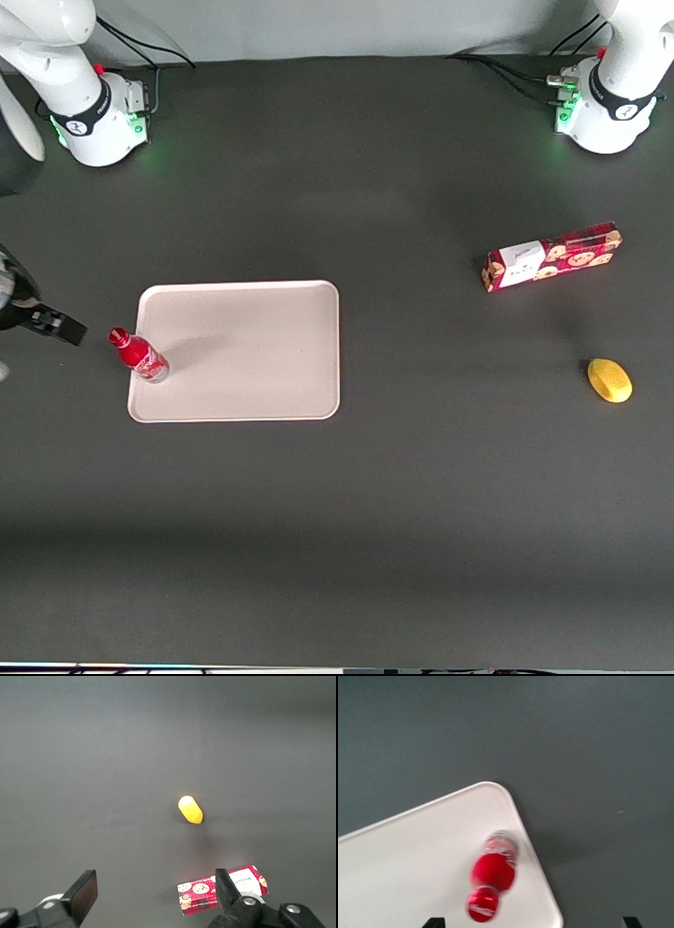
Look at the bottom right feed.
**How far is the fingertip position from the tray at 391,881, in cm? Answer in JSON.**
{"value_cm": 35.6}

